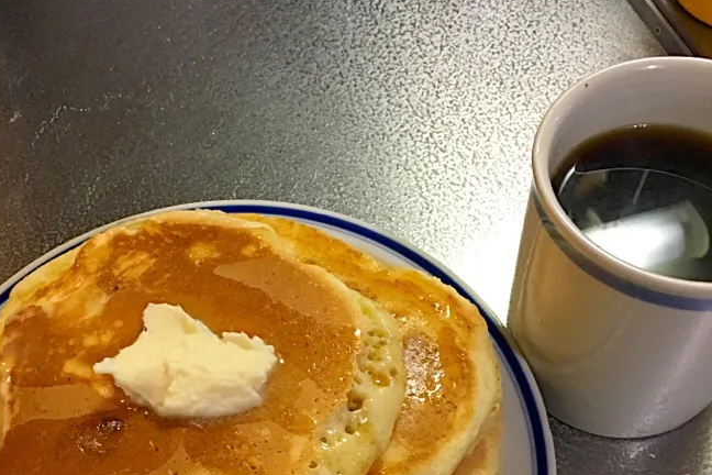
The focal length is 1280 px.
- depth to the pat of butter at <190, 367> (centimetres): 36.0
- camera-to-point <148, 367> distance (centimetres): 36.3
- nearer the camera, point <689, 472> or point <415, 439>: point <415, 439>
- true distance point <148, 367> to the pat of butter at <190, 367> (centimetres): 1.2
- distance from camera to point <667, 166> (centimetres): 43.0
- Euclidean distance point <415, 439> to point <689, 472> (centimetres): 13.1
